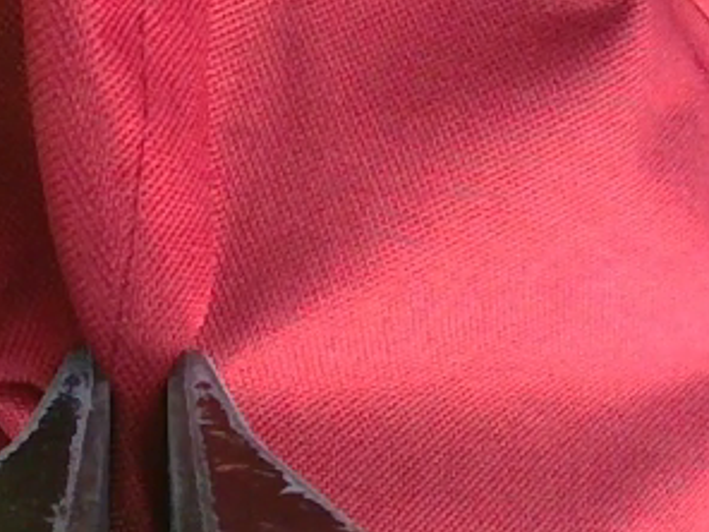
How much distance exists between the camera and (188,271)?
0.468 feet

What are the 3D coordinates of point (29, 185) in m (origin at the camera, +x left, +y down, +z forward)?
(0.045, -0.011, 0.139)

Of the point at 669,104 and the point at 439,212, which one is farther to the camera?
the point at 669,104

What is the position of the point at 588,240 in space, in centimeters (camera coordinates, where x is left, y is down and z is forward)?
(-4.5, -0.5, 22.1)

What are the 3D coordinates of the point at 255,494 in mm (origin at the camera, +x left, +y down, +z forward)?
(9, 20, 92)

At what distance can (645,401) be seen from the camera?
246 mm

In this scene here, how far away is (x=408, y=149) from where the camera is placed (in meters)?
0.183

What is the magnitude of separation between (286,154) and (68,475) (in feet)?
0.276

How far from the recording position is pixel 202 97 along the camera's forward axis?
0.493 ft

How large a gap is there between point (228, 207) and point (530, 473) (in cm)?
9.7

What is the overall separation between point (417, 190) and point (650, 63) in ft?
0.209

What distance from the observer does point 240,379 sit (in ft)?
0.551

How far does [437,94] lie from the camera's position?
186mm

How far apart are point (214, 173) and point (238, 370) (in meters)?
0.033

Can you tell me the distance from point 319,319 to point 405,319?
0.020 m

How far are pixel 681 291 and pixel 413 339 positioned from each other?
8.5cm

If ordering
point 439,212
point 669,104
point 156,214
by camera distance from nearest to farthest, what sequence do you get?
1. point 156,214
2. point 439,212
3. point 669,104

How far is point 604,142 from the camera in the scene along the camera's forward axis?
216 mm

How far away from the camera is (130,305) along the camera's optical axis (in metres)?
0.129

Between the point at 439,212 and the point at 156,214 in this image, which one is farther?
the point at 439,212

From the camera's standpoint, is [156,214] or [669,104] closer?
[156,214]

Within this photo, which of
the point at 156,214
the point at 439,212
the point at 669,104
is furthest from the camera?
the point at 669,104

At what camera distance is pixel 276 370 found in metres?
0.173
